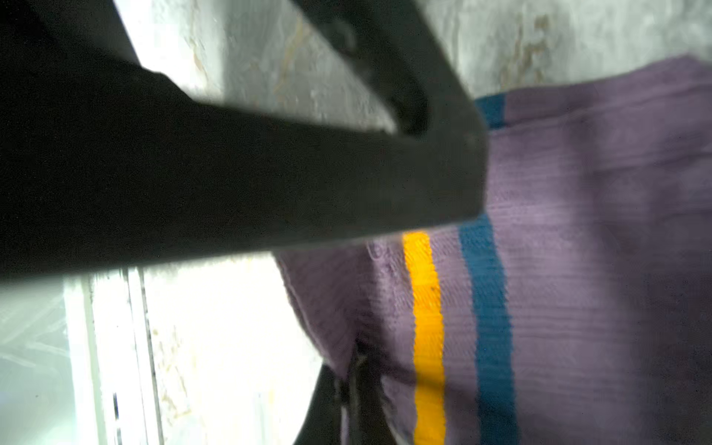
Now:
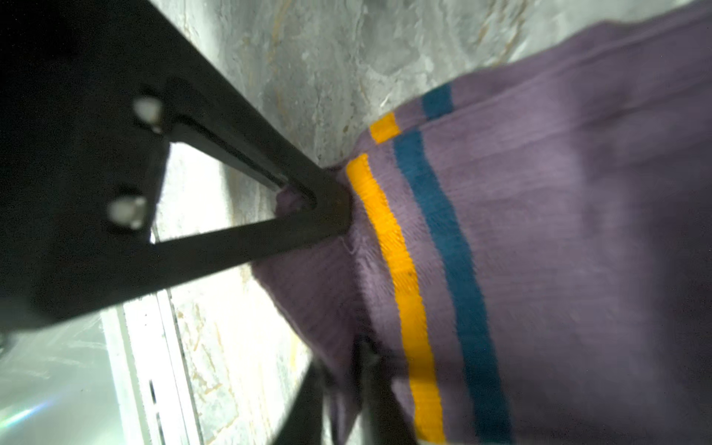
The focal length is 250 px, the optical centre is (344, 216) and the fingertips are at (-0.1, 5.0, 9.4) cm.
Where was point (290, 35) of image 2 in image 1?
[300, 70]
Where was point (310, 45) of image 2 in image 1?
[319, 83]
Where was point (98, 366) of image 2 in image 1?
[58, 372]
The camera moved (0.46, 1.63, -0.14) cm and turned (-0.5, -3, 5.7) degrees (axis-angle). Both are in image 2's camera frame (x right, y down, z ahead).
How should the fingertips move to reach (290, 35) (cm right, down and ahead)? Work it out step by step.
Same point in image 1: (300, 70)
Lens distortion: small, but non-square pixels can throw off triangulation
Depth ~ 11.1 cm
Right of the camera ~ -2.4 cm
Down from the camera ~ -7.5 cm
From the fingertips = (right, down, depth) - fingertips = (-2.4, -7.5, 11.1) - (-0.1, 5.0, 9.4) = (-2.3, -12.5, 1.7) cm
Would the fingertips close on that exact spot? no
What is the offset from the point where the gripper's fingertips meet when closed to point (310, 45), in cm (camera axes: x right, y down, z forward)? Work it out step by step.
Same point in image 1: (319, 83)
Lens distortion: small
Corrected for the turn = (319, 83) rotated by (0.5, 3, -5.7) degrees = (319, 83)
Disparity in y = 83 - 45 = 38 px
Pixels from centre = 83 - 216 = -133 px
Depth = (focal length * move down - pixels from centre * move ahead) / disparity = (250 * 1.63 - (-133) * (-0.14)) / 38 = (407.5 - 18.62) / 38 = 388.88 / 38 = 10.2 cm
Right of the camera ~ -1.4 cm
Down from the camera ~ -6.6 cm
From the fingertips = (right, down, depth) - fingertips = (-1.4, -6.6, 10.2) - (-0.1, 5.0, 9.4) = (-1.3, -11.6, 0.8) cm
Would the fingertips close on that exact spot? no
